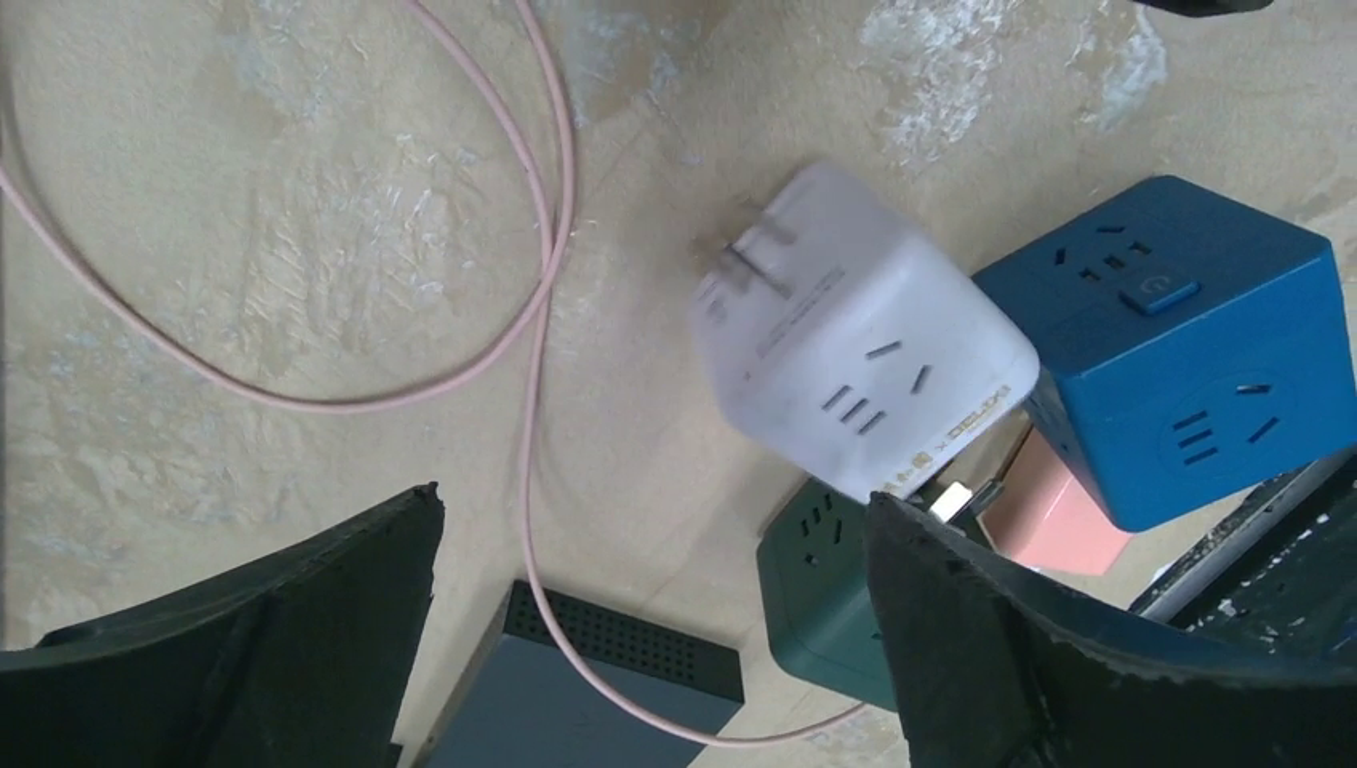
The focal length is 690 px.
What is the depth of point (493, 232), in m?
0.192
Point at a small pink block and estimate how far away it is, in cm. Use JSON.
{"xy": [1048, 520], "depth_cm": 21.9}
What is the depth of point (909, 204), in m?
0.191
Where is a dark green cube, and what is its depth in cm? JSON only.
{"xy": [824, 592], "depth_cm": 20.0}
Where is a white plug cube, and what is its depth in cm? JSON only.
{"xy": [864, 360], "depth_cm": 14.6}
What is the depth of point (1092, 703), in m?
0.066
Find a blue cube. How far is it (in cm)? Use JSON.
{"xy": [1168, 344], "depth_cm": 14.8}
